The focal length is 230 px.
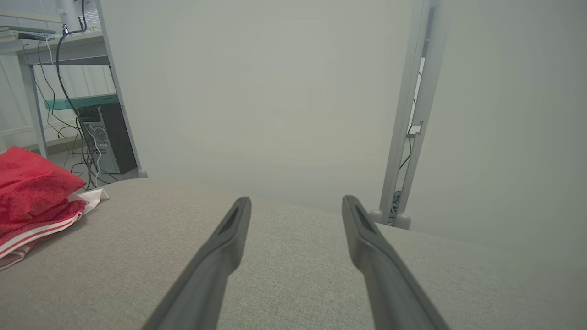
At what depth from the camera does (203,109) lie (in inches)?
29.18

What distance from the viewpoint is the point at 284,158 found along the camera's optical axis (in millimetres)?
694

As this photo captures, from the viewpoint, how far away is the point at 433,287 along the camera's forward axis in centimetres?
23.8

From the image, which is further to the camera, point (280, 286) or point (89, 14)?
point (89, 14)

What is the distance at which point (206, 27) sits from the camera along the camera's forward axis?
2.122 feet

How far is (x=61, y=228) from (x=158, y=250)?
0.526 ft

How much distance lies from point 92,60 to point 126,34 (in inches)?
19.91

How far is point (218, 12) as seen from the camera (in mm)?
623

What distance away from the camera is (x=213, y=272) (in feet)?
0.227

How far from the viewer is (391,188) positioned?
61.2cm

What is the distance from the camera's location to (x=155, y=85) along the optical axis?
0.778 meters

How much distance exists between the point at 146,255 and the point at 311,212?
0.251 meters

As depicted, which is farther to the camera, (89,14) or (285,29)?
(89,14)

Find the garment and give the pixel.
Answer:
(27, 192)

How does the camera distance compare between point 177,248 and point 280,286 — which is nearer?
point 280,286

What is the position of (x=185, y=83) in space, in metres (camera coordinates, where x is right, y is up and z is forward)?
(-0.349, 0.265, 0.734)

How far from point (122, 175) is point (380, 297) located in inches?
59.67

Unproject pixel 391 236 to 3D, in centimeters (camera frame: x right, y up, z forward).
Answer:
(15.0, -10.9, 34.0)
